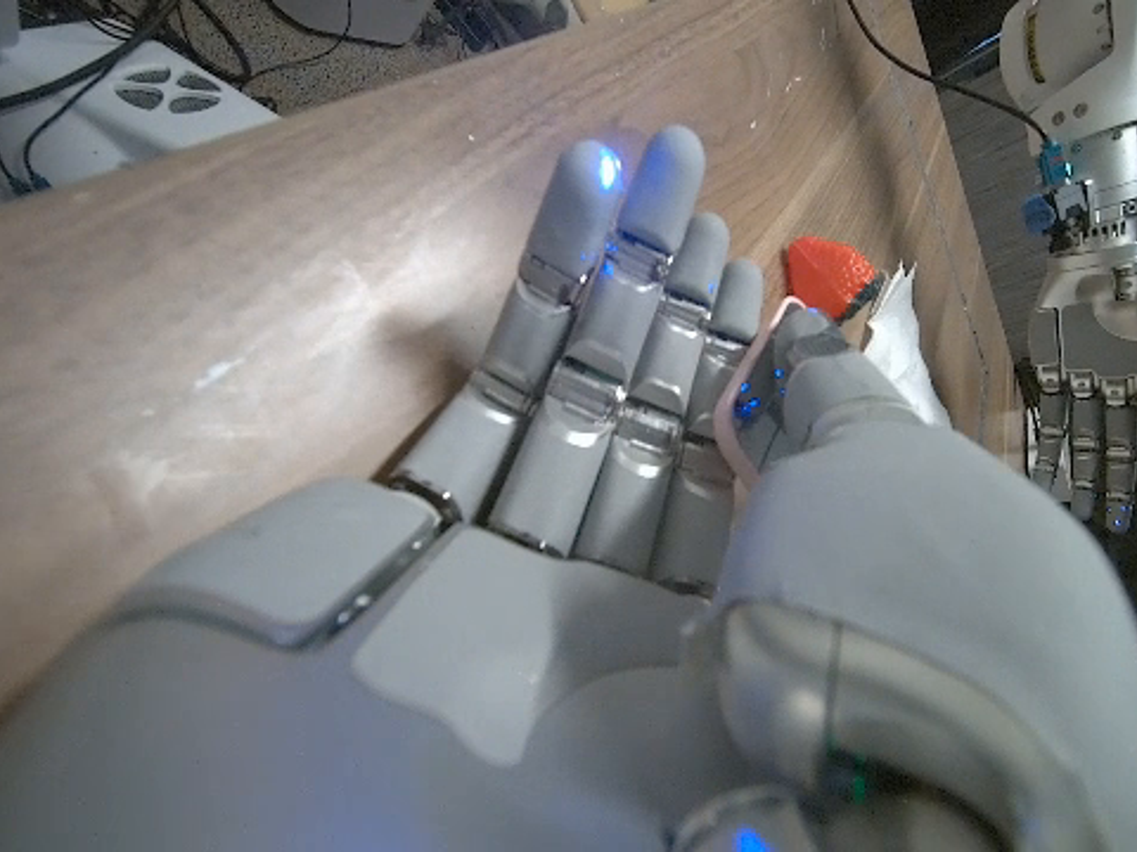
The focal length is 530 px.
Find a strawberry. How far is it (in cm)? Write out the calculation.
Position in the image: (832, 268)
Opposite edges: (783, 251), (872, 300)
Size in pixels = sqrt((872 - 783)^2 + (300 - 251)^2) = 102 px
Actual size: about 5.2 cm
Depth = focal length * actual size / size in pixels = 530 * 5.2 / 102 = 27.0 cm
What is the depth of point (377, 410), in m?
0.122
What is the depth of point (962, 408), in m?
0.547
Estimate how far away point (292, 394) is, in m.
0.110
